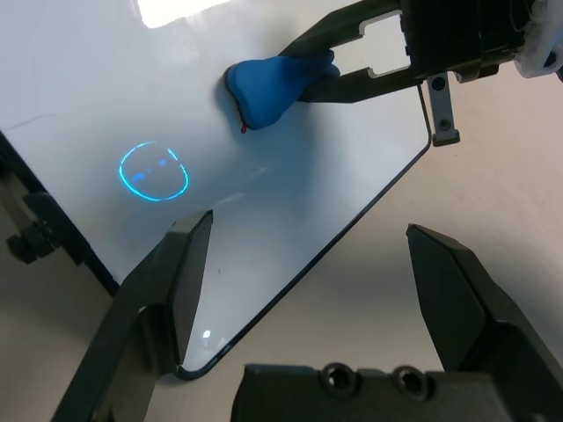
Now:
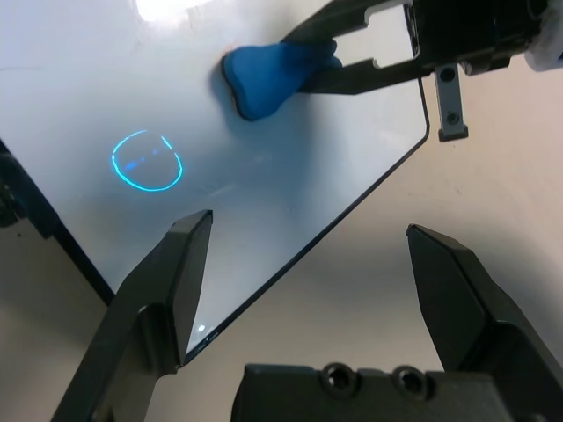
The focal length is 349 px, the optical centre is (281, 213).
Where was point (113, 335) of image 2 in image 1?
on the gripper
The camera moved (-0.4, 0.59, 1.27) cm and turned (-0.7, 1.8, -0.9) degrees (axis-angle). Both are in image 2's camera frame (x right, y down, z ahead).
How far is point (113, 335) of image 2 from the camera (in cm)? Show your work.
In image 1: it moves with the camera, so can't triangulate
Depth ≈ 6.9 cm
